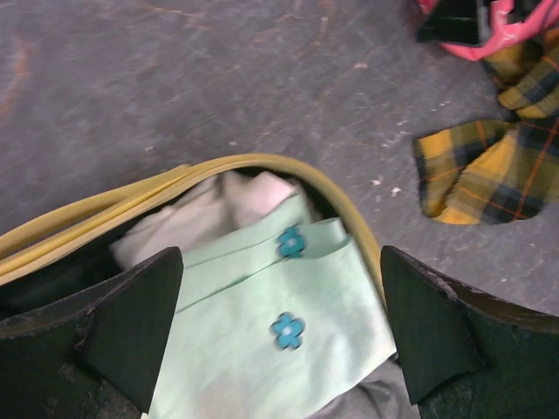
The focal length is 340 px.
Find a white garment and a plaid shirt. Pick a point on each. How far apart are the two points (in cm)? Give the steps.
White garment: at (230, 201), depth ≈ 24.3 cm
Plaid shirt: at (490, 172), depth ≈ 38.5 cm
Offset across the image ≈ 27.5 cm
Depth offset = 38.5 - 24.3 = 14.2 cm
Total distance = sqrt(offset across the image^2 + depth offset^2) = sqrt(27.5^2 + 14.2^2) = 30.9 cm
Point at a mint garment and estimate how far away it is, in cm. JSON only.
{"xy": [288, 338], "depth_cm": 24.5}
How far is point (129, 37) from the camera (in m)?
0.320
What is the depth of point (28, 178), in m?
0.300
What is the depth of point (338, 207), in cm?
25.1
